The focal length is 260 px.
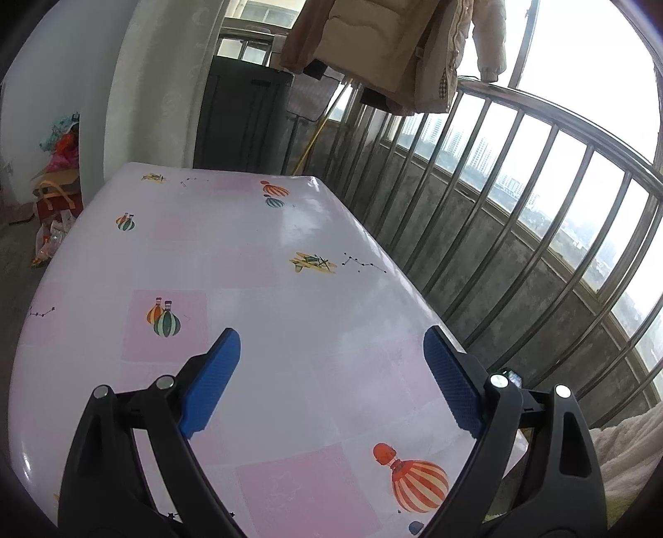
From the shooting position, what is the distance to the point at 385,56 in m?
0.554

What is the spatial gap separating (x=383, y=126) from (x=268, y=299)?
1331 millimetres

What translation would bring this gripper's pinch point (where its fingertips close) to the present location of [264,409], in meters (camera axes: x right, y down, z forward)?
(-0.058, 0.091, 0.060)

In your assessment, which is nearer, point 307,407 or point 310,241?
point 307,407

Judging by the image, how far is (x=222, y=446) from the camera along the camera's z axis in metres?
0.149

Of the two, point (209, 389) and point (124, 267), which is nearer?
point (209, 389)

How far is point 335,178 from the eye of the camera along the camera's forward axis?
5.711 feet

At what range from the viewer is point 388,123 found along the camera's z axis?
125.6cm

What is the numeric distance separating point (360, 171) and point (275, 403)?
59.21 inches

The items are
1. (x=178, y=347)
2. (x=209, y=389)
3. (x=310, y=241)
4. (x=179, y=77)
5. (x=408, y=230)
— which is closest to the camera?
(x=209, y=389)

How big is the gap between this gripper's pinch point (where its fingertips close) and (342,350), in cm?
15.2

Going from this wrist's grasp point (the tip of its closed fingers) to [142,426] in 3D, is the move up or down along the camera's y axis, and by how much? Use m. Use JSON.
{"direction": "down", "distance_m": 0.017}

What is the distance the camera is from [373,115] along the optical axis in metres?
1.359

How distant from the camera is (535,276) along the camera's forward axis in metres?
0.709

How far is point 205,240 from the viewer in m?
0.342

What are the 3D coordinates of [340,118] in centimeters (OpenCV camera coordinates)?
(5.8, -100.3, 153.0)

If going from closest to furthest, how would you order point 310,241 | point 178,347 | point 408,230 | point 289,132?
1. point 178,347
2. point 310,241
3. point 408,230
4. point 289,132

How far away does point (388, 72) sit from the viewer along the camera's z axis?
22.90 inches

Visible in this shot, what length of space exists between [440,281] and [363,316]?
2.766ft

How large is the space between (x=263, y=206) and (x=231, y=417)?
39.8cm

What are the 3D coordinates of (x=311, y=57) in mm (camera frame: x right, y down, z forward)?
(-70, -722, 666)

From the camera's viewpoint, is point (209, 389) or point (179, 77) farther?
point (179, 77)

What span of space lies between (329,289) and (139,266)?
260mm

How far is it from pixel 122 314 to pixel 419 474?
33.7 cm

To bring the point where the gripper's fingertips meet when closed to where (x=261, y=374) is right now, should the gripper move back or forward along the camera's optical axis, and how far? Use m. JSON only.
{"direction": "forward", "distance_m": 0.087}

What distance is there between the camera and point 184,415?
5.8 cm

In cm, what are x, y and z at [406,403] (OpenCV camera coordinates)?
(8.0, 14.7, 23.4)
